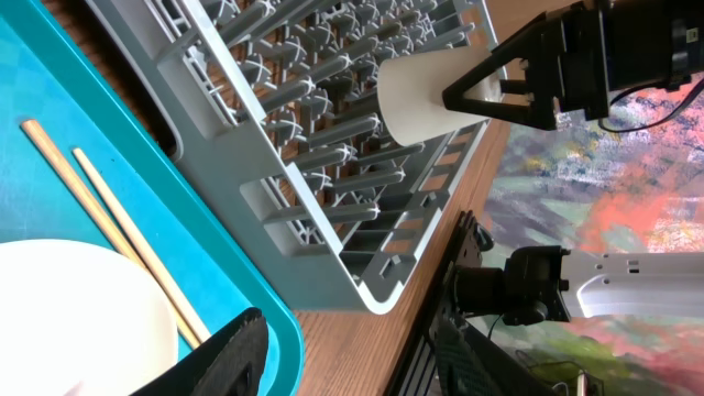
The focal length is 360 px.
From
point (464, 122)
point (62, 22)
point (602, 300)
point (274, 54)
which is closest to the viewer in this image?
point (62, 22)

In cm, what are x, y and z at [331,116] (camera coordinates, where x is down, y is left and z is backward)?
(-8.7, 2.2, -37.4)

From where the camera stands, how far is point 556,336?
1264 millimetres

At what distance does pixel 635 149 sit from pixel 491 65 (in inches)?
33.71

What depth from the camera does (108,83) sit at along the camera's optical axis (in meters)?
0.229

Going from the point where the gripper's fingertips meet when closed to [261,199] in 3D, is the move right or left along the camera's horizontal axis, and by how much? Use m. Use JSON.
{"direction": "left", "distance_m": 0.061}

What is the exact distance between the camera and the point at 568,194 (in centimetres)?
97.0

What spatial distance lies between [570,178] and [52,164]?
1.064 meters

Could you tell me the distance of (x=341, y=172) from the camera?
1.269 feet

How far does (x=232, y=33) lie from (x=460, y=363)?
0.242m

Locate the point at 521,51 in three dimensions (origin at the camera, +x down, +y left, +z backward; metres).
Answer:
(-0.093, -0.106, -0.222)

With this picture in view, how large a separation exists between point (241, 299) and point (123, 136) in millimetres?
144

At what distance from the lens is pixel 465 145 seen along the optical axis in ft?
1.408

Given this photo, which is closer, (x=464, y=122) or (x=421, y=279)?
(x=464, y=122)

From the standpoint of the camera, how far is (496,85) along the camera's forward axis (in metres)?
0.276

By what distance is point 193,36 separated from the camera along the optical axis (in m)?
0.181

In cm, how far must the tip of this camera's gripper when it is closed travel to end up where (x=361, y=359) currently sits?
32.0

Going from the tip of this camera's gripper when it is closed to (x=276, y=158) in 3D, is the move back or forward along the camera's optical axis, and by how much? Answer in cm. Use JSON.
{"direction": "forward", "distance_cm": 10.8}

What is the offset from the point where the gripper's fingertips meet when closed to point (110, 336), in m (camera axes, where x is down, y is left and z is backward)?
(0.039, 0.127, -0.092)

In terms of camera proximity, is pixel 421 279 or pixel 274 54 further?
pixel 421 279

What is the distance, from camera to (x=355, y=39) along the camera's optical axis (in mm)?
418

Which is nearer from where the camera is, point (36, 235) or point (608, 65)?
point (36, 235)

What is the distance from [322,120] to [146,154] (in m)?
0.178

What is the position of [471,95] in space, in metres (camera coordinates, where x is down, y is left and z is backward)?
(-0.077, -0.087, -0.263)

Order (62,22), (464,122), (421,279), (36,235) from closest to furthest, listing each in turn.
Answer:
(36,235) < (62,22) < (464,122) < (421,279)

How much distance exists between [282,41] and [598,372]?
4.885 feet

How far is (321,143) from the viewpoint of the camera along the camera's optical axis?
331mm
